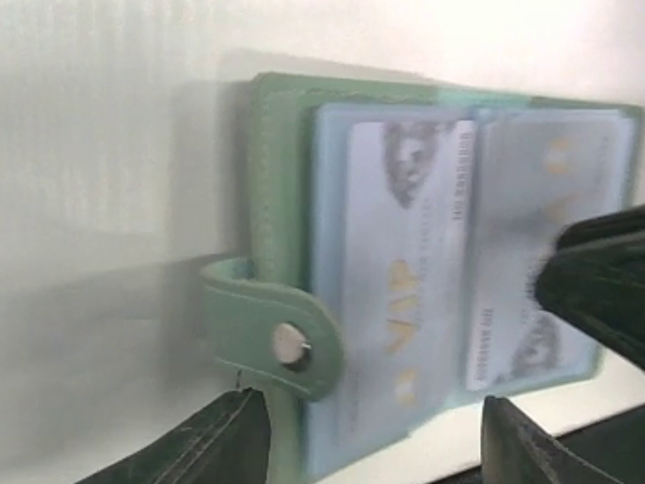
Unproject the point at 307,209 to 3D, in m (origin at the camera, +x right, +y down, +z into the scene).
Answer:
(-0.003, -0.007, 0.173)

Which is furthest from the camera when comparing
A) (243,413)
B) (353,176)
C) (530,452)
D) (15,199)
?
(353,176)

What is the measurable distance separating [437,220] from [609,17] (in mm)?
96

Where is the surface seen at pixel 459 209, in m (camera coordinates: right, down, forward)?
(0.039, -0.009, 0.204)

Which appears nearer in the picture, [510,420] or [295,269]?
[510,420]

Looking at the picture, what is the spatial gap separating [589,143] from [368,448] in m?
0.121

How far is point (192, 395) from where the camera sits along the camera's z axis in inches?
7.33

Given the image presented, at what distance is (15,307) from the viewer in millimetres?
160

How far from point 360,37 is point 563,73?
7.7 cm

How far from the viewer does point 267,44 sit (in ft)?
0.577

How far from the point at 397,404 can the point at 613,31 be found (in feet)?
0.462

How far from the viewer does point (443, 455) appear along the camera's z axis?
0.797 feet

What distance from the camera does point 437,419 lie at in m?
0.236

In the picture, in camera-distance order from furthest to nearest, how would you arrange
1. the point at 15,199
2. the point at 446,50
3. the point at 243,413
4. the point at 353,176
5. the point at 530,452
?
1. the point at 446,50
2. the point at 353,176
3. the point at 15,199
4. the point at 243,413
5. the point at 530,452

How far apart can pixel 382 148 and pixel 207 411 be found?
0.083 metres

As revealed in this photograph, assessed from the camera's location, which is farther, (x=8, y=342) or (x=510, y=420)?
(x=8, y=342)

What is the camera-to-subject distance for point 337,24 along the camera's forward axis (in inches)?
7.23

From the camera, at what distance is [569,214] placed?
23.1cm

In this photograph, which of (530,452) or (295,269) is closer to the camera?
(530,452)

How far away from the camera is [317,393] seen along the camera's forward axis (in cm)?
14.7

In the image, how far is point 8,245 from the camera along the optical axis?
0.156 meters

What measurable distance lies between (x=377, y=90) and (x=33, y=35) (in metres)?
0.080

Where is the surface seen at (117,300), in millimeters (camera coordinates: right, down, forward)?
(-47, 14, 171)
